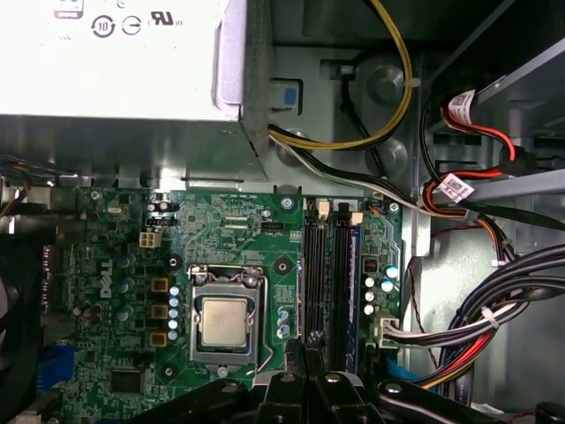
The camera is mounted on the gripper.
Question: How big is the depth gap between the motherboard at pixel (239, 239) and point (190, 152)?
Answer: 9.1 centimeters.

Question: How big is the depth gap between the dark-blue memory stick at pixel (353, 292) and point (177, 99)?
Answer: 11.5 centimeters.

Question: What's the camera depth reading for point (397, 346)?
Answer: 20.9 centimeters.

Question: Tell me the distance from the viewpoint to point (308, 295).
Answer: 23.3 centimeters.

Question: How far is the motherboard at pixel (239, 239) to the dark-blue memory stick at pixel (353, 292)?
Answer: 8.3 centimeters.

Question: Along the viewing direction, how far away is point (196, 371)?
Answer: 23.8 centimeters.

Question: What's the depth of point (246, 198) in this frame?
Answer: 24.1 centimeters.

